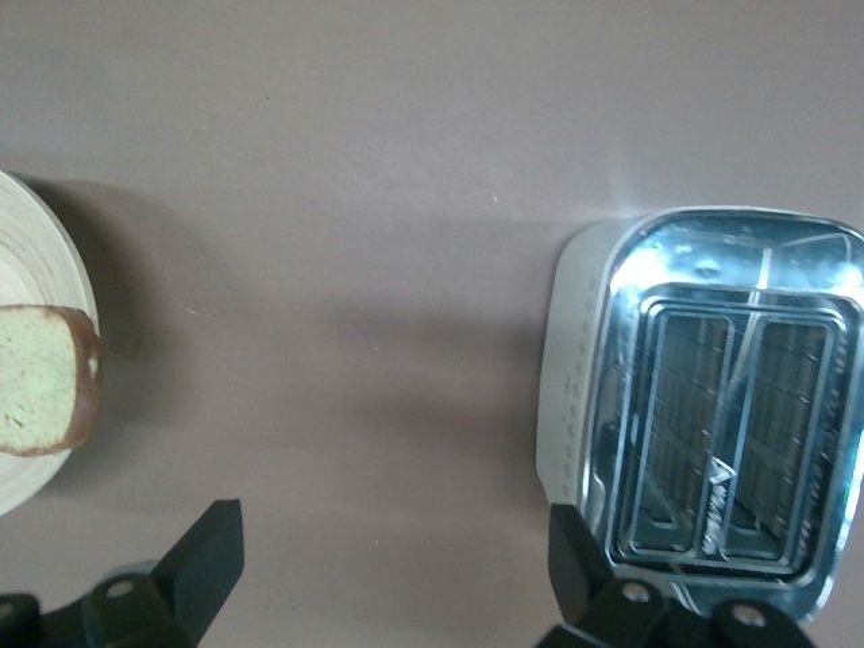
Prompt: please estimate depth for the bread at (49, 343)
Measure in inches. Digits only.
Response: 17.1

Prompt: sideways + vertical offset from gripper axis to the bread at (49, 343)
Measure in inches.
Response: 12.2 left, then 0.5 up

